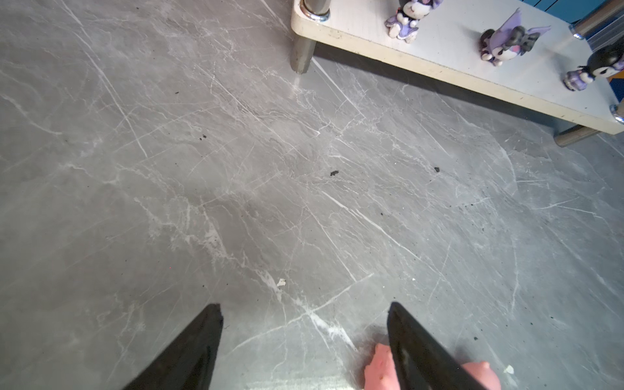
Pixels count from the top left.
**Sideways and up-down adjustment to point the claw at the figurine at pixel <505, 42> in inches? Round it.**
9 inches to the right; 5 inches up.

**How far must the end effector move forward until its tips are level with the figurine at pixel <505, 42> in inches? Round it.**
8 inches.

